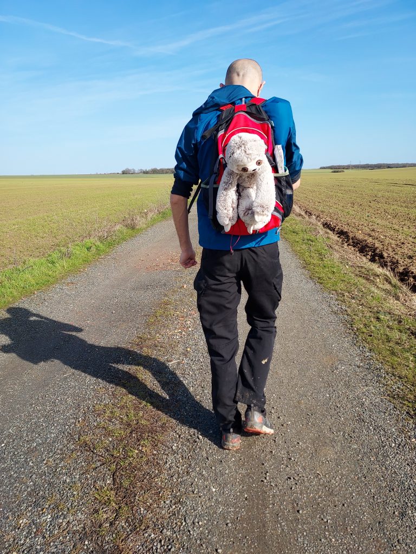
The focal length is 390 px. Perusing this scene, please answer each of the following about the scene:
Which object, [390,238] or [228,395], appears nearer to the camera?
[228,395]

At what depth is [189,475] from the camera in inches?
95.7

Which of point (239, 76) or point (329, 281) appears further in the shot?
point (329, 281)

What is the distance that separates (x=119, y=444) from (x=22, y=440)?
770mm

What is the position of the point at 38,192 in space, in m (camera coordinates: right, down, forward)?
(-23.44, -11.74, 54.03)

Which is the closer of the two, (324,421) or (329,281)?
(324,421)

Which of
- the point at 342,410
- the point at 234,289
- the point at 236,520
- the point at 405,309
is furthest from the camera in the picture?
the point at 405,309

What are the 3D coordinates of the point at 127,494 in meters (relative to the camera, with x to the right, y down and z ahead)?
(-0.47, 1.25, 2.25)

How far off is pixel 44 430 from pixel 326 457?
206 centimetres

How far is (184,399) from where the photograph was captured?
3311 millimetres

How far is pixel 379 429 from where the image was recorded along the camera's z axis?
113 inches

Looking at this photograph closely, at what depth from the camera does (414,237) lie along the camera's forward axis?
1310 centimetres

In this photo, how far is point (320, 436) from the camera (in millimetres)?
2799

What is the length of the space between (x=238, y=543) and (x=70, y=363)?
2707 mm

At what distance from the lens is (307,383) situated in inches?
140

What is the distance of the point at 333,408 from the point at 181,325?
237 cm

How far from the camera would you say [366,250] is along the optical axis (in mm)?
10711

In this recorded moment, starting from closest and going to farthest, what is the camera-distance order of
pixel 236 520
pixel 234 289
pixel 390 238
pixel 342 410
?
pixel 236 520, pixel 234 289, pixel 342 410, pixel 390 238

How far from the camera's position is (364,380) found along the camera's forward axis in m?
3.58

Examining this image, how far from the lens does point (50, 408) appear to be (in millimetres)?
3258

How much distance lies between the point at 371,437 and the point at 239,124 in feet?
7.58

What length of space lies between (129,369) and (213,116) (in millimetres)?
2557

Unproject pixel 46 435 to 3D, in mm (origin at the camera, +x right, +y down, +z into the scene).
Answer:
(-1187, 1171, 2875)
